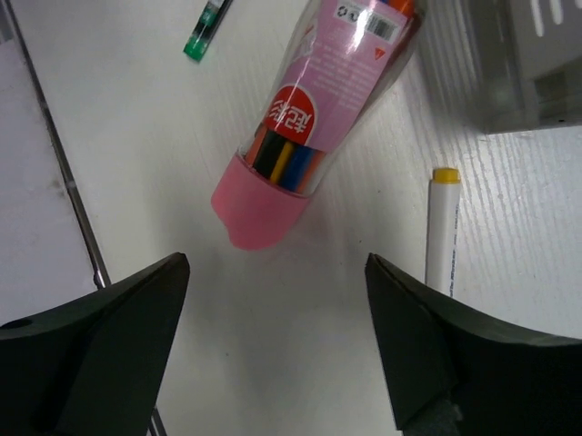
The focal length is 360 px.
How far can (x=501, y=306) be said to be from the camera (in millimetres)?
182

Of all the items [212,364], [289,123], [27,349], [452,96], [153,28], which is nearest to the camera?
[27,349]

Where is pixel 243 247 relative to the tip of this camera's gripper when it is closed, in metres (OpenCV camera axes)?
(-0.017, -0.005, 0.025)

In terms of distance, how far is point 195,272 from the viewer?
221 millimetres

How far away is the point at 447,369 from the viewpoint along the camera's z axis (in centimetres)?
7.6

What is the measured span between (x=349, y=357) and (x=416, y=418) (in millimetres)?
115

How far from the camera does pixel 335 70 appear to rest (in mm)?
138

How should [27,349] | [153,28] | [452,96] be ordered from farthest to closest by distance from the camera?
[153,28] → [452,96] → [27,349]

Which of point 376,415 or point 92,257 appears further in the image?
point 92,257

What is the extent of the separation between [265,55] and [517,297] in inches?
7.07

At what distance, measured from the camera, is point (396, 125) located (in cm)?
17.7

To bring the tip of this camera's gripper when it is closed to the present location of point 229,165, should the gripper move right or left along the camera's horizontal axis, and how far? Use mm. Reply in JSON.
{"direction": "left", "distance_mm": 23}

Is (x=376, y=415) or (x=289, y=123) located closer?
(x=289, y=123)

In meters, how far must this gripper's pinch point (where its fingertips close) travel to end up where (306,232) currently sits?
0.05

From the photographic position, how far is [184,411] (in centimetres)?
24.5

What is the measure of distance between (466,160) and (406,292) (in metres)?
0.10

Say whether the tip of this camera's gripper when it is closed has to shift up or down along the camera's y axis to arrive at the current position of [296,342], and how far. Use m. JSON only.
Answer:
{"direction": "down", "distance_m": 0.055}

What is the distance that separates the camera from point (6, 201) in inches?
9.49

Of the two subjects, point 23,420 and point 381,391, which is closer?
point 23,420

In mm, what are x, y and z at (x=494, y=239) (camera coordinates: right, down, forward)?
(101, 8, 176)

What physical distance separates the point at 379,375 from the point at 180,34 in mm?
223

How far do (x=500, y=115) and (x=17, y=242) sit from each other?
0.31 metres

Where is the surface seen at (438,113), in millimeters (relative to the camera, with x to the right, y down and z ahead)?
(71, -53, 172)

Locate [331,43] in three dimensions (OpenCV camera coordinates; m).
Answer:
(0.015, -0.069, 0.136)

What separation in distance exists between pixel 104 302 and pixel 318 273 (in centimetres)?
12.7

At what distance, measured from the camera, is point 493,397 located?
0.199 ft

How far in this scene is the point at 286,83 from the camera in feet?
0.49
